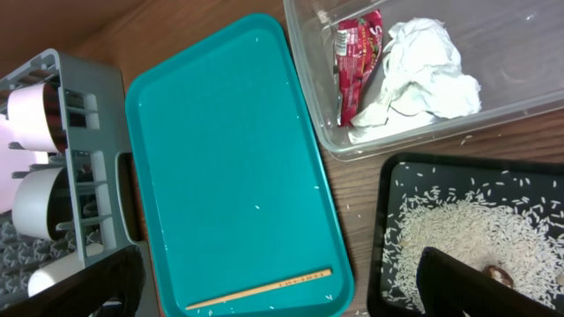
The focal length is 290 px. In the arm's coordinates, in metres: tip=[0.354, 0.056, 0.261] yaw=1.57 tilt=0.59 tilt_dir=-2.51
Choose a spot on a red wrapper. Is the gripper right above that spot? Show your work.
Red wrapper: pixel (357, 61)
Where the gripper would land: (363, 194)
Error right in the image ≈ -0.004 m
Error up in the image ≈ 0.155 m
Image right, in the arm's axes = (cos(yaw), sin(yaw)) = (cos(1.57), sin(1.57)) = (0.001, 1.000)
Image up, in the arm's axes = (-sin(yaw), cos(yaw)) = (-1.000, 0.001)
Move = error right × image right + error up × image up = -0.004 × (0.001, 1.000) + 0.155 × (-1.000, 0.001) = (-0.155, -0.004) m
New position = tip + move = (0.354, 0.056) + (-0.155, -0.004) = (0.199, 0.052) m
Distance to move = √((-0.155)² + (-0.004)²) = 0.155 m
Lined up (within 0.02 m)? 0.155 ≥ 0.02, so no
